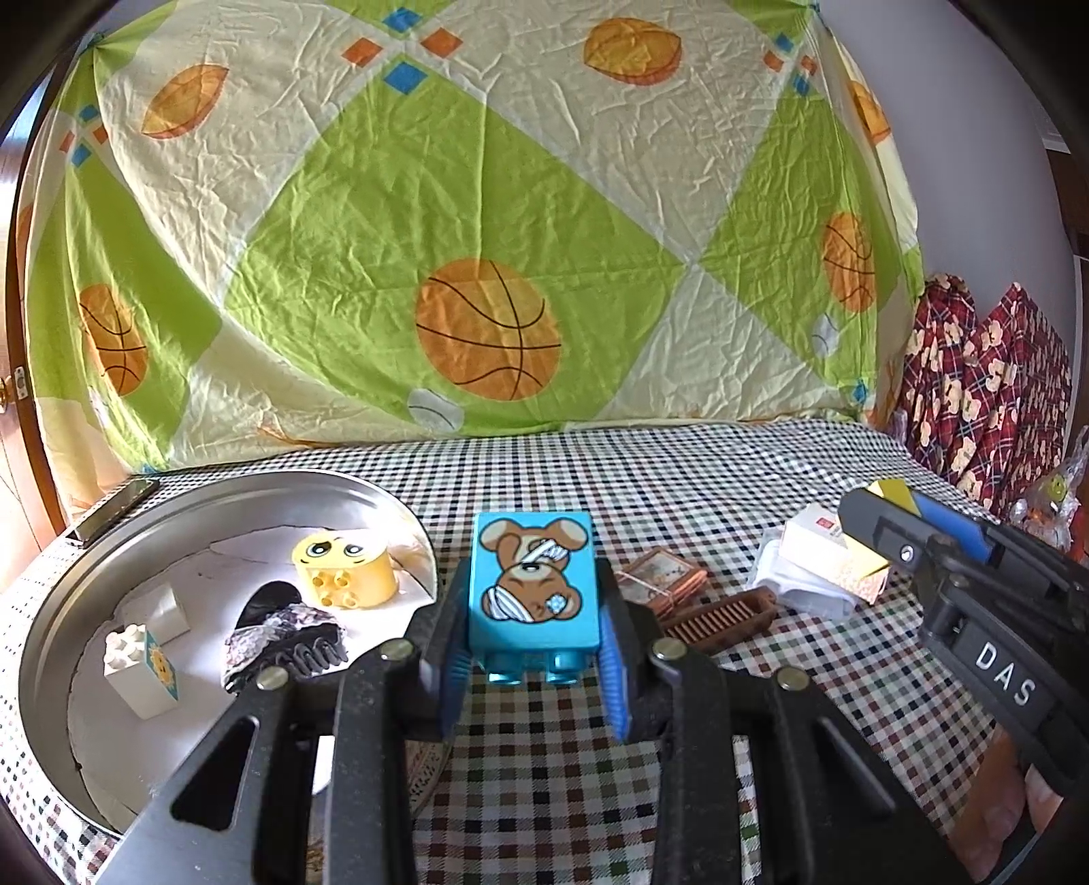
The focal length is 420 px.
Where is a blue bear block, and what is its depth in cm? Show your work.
Position in the image: (531, 564)
Edges: (469, 598), (597, 598)
Size in pixels = 597 − 469 = 128 px
Actual size ≈ 3.1 cm
Distance = focal length × actual size ÷ size in pixels = 420 × 3.1 ÷ 128 = 10.2 cm
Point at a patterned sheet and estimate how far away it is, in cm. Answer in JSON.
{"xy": [538, 797], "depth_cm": 12.9}
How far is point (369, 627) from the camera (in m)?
0.21
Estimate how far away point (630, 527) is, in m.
0.32
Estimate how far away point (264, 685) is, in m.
0.06
